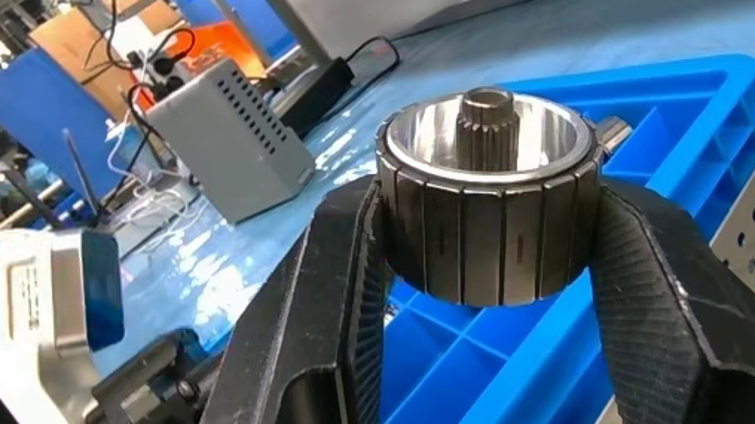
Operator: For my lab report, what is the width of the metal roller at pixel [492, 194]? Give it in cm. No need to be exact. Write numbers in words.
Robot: three centimetres
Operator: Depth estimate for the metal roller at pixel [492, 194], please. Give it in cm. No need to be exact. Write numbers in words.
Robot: eight centimetres
